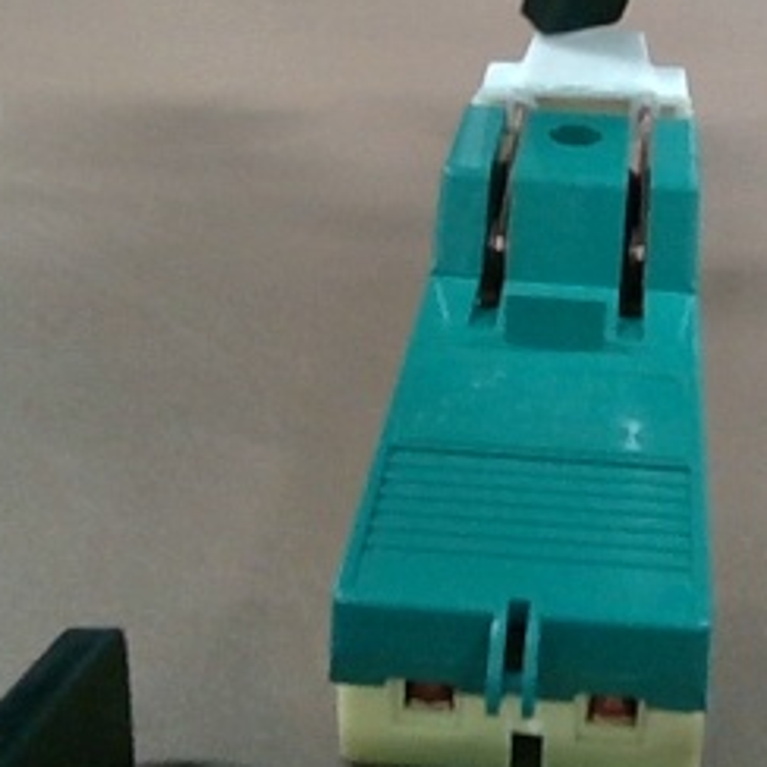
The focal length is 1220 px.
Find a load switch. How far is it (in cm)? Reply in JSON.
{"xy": [526, 485], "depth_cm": 15.0}
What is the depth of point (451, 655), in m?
0.14
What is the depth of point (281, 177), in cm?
28.8
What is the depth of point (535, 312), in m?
0.18
